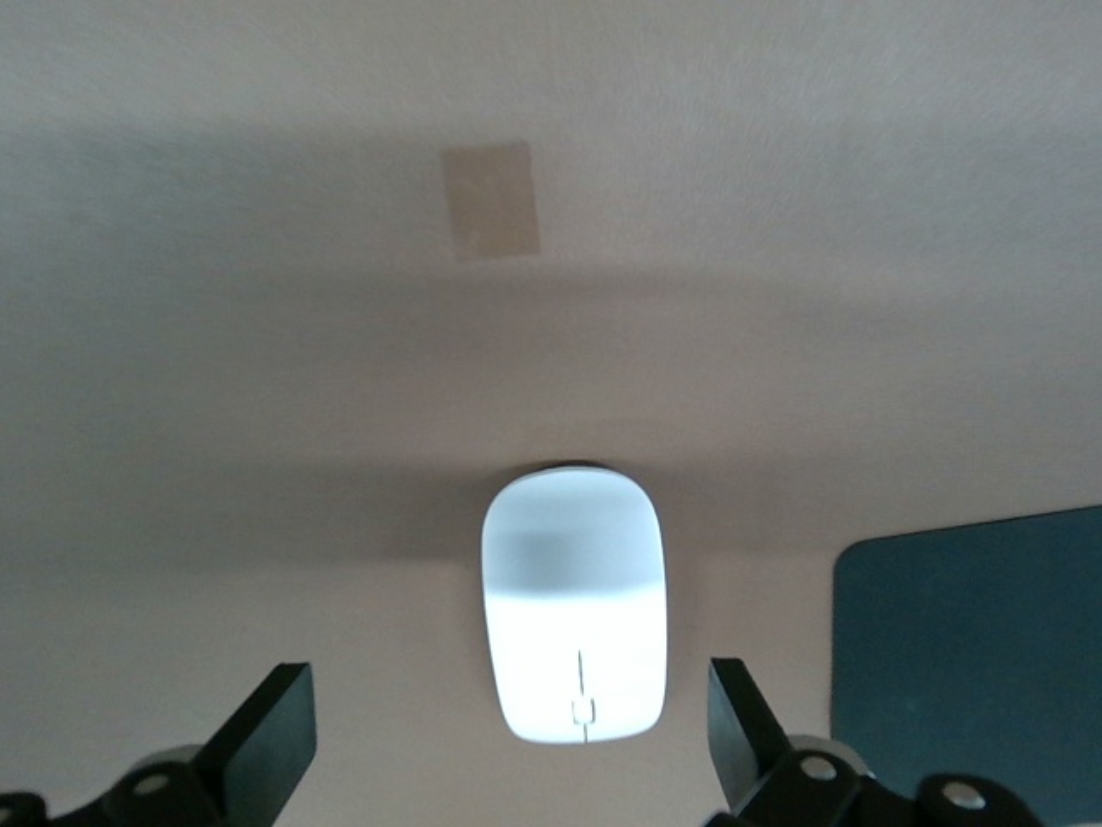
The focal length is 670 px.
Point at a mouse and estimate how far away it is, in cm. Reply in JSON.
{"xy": [572, 533], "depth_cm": 21.1}
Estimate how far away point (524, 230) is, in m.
0.19
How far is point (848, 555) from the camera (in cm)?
23.1
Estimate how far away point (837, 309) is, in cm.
19.8
